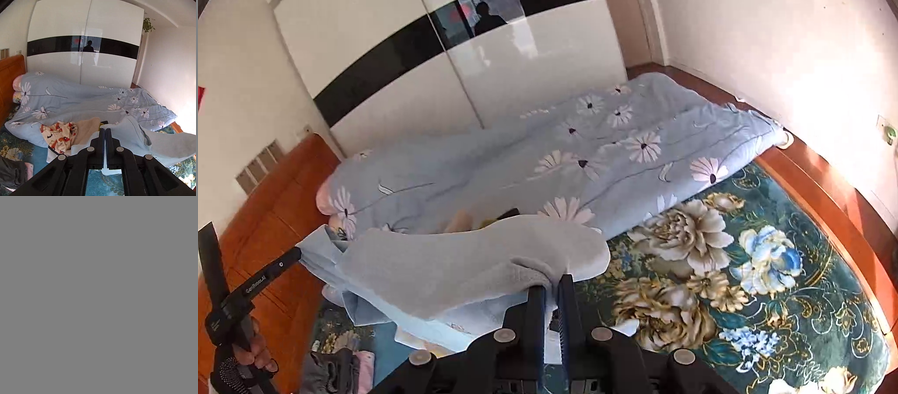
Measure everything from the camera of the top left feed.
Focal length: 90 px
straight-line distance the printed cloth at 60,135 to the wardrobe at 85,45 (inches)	52.6
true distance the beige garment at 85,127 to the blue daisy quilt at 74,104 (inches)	16.6
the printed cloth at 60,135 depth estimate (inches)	21.8
